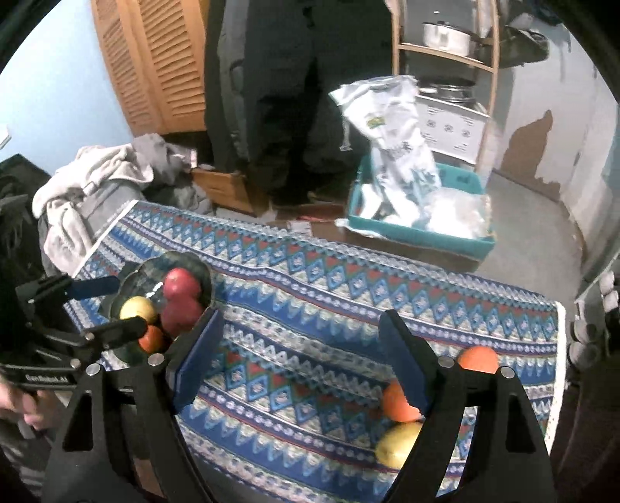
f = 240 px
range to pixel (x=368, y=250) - 40.1 cm
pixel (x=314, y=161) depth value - 64.7 cm
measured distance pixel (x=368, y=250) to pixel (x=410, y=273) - 8.4 cm
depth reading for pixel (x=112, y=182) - 54.3 cm
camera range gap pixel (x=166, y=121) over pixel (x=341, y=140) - 24.4 cm
